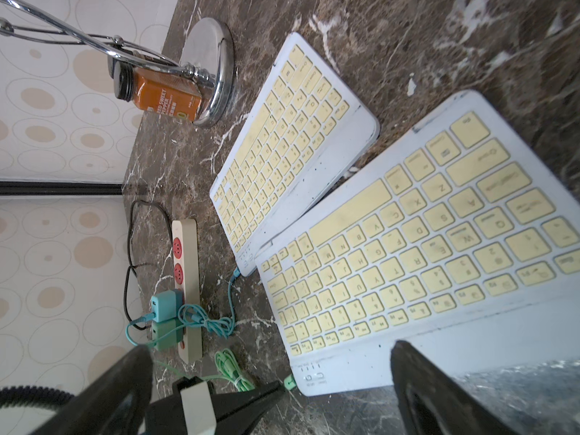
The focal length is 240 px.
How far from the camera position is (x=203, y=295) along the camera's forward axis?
436mm

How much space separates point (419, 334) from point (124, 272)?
89.4 centimetres

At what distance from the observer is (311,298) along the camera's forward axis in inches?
10.21

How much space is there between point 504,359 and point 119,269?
3.098 ft

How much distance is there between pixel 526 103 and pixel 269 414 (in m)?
0.39

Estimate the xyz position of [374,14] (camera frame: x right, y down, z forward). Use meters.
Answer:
(0.067, -0.153, 0.201)

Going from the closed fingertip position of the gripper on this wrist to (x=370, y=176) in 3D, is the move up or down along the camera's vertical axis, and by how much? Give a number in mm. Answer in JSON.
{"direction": "up", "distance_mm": 82}

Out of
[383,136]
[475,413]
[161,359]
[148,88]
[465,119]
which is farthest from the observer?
[161,359]

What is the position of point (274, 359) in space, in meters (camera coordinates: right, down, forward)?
(-0.021, 0.170, 0.313)

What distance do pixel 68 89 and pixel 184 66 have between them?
1.374 feet

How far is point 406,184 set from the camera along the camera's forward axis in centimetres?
19.1

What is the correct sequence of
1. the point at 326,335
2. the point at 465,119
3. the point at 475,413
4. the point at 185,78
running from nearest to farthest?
the point at 475,413 → the point at 465,119 → the point at 326,335 → the point at 185,78

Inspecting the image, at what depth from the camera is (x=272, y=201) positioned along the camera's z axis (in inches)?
11.42

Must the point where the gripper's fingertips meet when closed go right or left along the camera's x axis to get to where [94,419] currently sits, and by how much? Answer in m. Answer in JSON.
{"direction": "left", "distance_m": 0.046}

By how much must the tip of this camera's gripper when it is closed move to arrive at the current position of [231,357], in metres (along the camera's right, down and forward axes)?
(-0.085, 0.153, 0.276)

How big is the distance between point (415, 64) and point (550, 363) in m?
0.19

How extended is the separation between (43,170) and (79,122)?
22.4cm

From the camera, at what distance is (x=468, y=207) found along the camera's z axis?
168 mm

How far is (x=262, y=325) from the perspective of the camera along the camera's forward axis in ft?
1.07

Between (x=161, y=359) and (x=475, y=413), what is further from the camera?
(x=161, y=359)

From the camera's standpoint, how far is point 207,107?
0.35 metres

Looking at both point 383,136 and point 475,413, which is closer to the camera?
point 475,413

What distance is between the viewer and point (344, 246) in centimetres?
22.9

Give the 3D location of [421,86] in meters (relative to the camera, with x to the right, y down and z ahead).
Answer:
(0.094, -0.088, 0.183)

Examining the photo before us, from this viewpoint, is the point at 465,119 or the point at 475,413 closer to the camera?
the point at 475,413

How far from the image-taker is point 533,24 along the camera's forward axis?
0.15 m

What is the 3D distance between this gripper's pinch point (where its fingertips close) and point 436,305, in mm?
144
